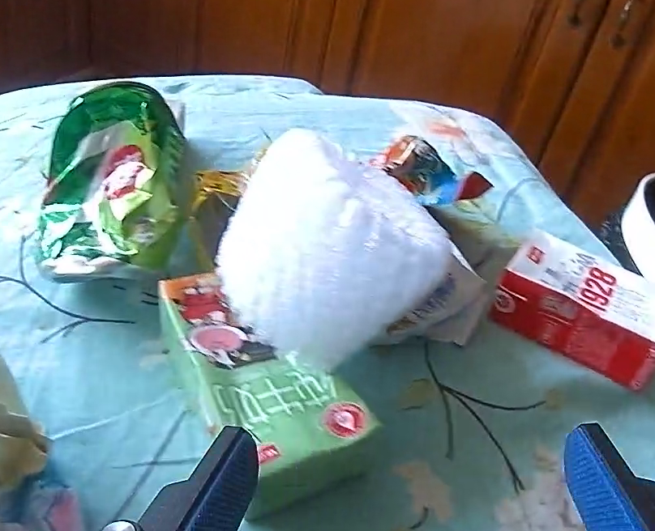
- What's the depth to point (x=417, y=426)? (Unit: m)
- About 0.180 metres from the camera.
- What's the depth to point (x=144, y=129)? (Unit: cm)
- Somewhere near 21.5 centimetres.
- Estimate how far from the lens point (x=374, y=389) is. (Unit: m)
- Somewhere near 0.193 metres.
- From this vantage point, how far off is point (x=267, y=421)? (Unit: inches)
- About 5.9 inches from the camera.
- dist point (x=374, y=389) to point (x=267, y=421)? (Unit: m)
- Approximately 0.056 metres.
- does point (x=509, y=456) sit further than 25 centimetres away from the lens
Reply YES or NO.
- NO
